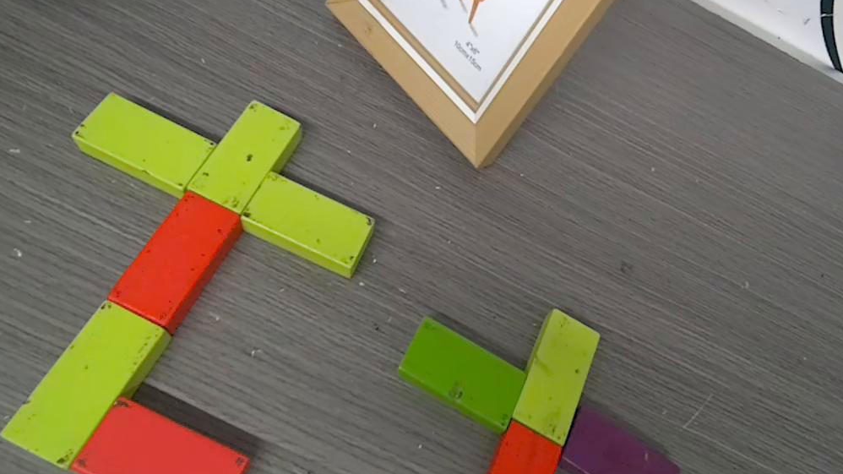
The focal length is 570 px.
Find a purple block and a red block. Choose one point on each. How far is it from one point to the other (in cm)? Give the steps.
Purple block: pixel (610, 460), depth ≈ 27.9 cm
Red block: pixel (159, 286), depth ≈ 25.9 cm
Offset in the image plane ≈ 22.5 cm
Depth offset = 27.9 − 25.9 = 2.0 cm
Distance = √(offset in the image plane² + depth offset²) = √(22.5² + 2.0²) = 22.6 cm
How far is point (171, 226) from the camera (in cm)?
27.2
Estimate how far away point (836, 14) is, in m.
0.474
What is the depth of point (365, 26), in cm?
34.5
